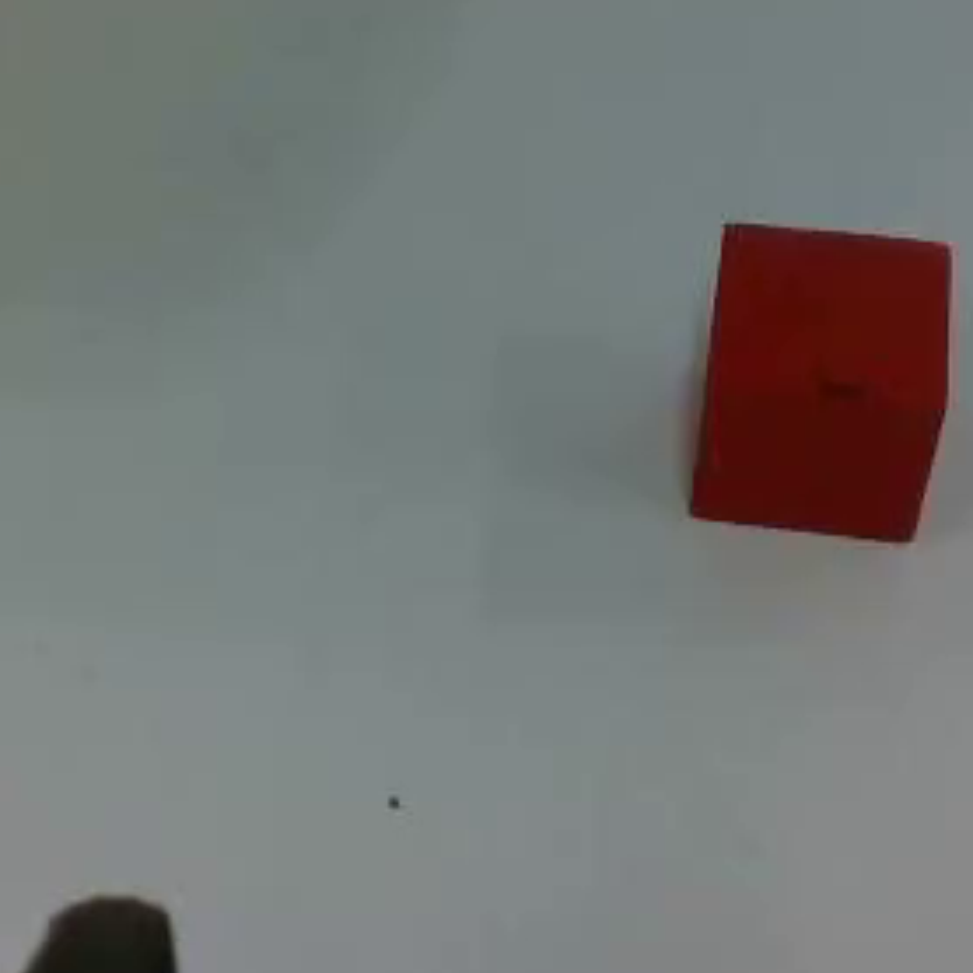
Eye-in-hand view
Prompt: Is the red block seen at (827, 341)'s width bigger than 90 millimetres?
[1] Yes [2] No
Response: 2

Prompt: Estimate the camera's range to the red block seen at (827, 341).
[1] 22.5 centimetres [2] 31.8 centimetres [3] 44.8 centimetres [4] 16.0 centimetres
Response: 3

